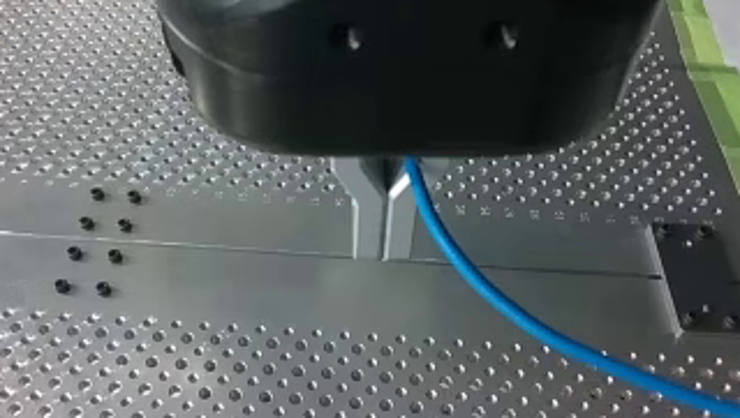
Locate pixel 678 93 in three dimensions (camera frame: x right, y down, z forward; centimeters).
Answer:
(29.4, -11.0, 69.0)

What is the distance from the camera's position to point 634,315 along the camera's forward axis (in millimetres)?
524

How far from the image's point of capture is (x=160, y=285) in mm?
512

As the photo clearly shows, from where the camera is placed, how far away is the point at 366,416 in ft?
1.506

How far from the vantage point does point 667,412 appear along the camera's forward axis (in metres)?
0.474

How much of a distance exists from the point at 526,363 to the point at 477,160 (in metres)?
0.195

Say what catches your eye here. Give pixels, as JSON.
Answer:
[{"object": "blue cable", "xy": [528, 317]}]

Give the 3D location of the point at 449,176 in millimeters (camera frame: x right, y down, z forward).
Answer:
(68, -28, 604)

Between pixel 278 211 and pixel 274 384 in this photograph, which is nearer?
pixel 274 384

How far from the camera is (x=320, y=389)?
18.44 inches

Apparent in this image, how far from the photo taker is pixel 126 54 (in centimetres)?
68.3

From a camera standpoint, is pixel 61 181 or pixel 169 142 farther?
pixel 169 142

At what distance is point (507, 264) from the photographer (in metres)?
0.546

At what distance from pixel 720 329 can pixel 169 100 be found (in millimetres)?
490

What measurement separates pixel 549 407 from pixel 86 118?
454 mm

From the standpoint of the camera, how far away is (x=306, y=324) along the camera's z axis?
0.499m

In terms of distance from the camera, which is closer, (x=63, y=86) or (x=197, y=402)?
(x=197, y=402)

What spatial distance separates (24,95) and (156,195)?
0.184 m
